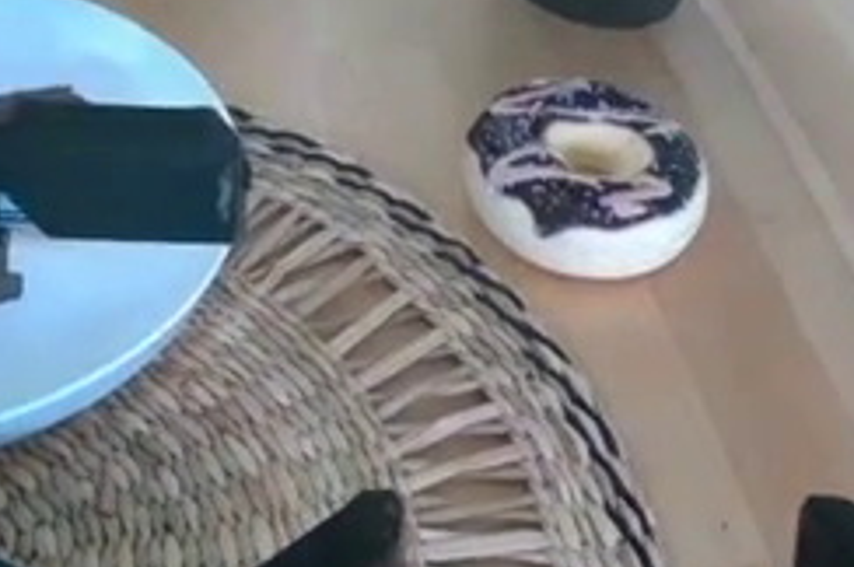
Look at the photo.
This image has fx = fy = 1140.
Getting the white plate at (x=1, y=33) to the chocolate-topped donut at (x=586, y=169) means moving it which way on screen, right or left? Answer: Right.
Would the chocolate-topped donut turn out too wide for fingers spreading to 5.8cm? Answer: Yes.
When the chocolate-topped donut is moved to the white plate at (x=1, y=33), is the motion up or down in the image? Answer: Up.
